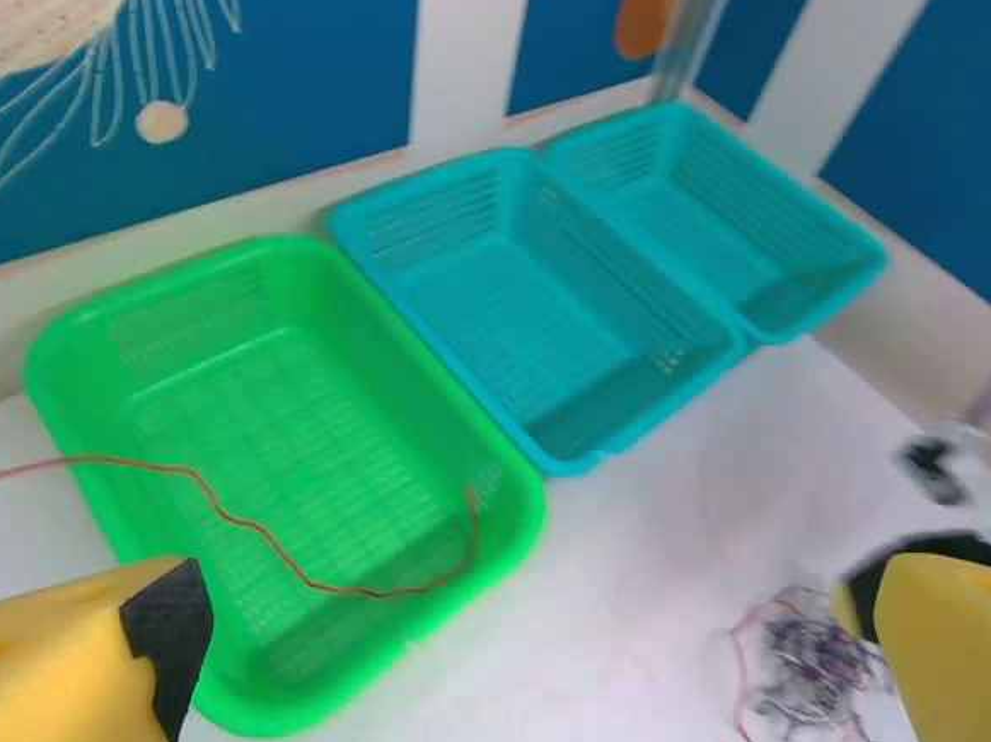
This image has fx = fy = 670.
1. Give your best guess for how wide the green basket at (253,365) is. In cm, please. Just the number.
25.6
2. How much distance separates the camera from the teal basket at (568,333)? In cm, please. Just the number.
72.7
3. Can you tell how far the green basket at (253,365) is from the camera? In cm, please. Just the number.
62.6
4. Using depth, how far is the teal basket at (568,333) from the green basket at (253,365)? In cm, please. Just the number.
31.9
